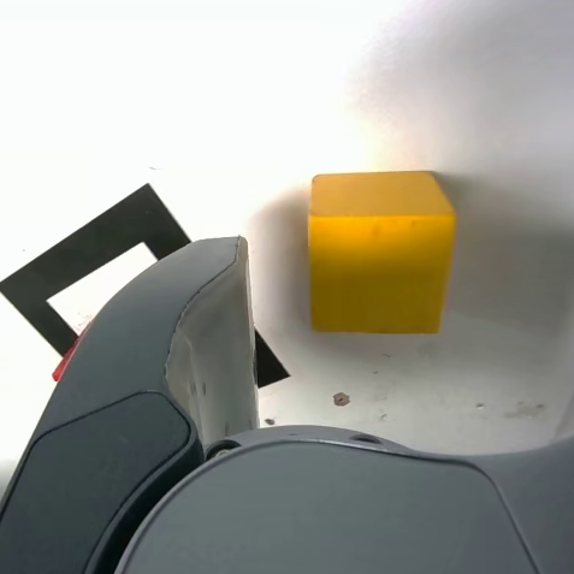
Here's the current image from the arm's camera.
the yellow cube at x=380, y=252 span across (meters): 0.040
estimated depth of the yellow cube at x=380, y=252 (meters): 0.134
